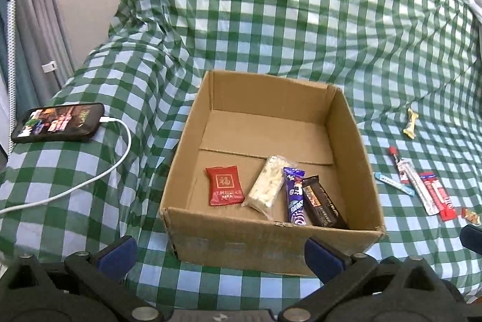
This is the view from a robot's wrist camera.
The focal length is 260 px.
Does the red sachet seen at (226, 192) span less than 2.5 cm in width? No.
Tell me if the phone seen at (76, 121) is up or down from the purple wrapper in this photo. Up.
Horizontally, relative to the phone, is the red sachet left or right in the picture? Right.
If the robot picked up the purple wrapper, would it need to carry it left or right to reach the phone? Left.
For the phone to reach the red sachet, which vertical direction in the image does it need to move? Down.
